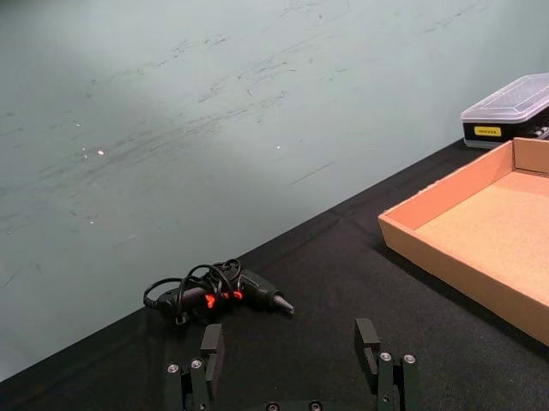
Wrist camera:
**Question:** Which has the lower depth value, pixel [359, 221] or pixel [232, 60]?
**Answer:** Pixel [359, 221].

**Question:** Which has the lower depth value, pixel [262, 335] or pixel [515, 128]?
**Answer:** Pixel [262, 335].

**Question:** Which has the lower depth value, pixel [434, 248] or pixel [255, 213]?
**Answer:** Pixel [434, 248].

**Question:** Tell me how far into the scene pixel [340, 175] sits, measured from the camera.
**Answer:** Approximately 31.0 in.

**Question:** how far away is pixel [232, 60] from pixel [434, 248]
**Answer:** Approximately 20.5 in.

